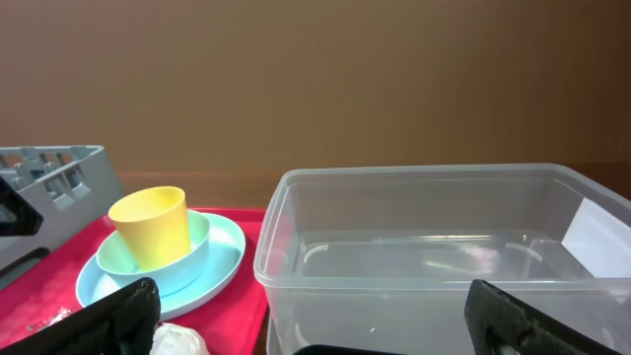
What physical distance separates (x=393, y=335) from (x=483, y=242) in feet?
0.694

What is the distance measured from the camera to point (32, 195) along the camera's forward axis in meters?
0.395

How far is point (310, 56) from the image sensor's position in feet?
1.770

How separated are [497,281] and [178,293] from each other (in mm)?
299

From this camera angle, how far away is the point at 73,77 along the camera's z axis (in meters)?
0.603

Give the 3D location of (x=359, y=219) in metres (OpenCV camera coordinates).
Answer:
(0.059, 0.054, 0.403)

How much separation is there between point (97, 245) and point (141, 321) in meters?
0.435

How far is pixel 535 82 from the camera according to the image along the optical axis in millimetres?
518

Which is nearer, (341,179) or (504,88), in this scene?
(341,179)

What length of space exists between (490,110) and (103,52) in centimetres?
69.6

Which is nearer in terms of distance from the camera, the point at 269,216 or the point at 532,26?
the point at 269,216

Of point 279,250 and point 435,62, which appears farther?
point 435,62

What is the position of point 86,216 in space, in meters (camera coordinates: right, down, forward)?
(-0.332, 0.059, 0.465)

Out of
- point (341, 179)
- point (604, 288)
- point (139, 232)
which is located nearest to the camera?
point (604, 288)

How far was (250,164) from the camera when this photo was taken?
646 mm

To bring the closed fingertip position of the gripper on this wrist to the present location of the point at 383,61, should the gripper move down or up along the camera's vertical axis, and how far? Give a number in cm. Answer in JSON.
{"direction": "up", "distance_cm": 22.5}

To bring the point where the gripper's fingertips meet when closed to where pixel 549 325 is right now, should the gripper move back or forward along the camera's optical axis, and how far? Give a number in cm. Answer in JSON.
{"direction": "back", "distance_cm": 2.9}

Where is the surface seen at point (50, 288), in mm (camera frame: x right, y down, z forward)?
(-301, 129, 364)

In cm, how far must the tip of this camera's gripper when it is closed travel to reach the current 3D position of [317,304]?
14.6

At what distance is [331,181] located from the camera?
0.379 meters

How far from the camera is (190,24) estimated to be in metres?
0.537

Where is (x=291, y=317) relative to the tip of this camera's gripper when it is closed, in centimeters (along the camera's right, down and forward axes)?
(-1.6, 7.2, 14.8)

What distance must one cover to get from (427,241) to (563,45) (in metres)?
0.386

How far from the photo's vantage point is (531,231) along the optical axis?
38.5 cm

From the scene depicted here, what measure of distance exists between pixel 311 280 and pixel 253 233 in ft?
0.771

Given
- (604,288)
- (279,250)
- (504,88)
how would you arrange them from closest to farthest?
(604,288) → (279,250) → (504,88)

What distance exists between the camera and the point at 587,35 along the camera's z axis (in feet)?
1.582
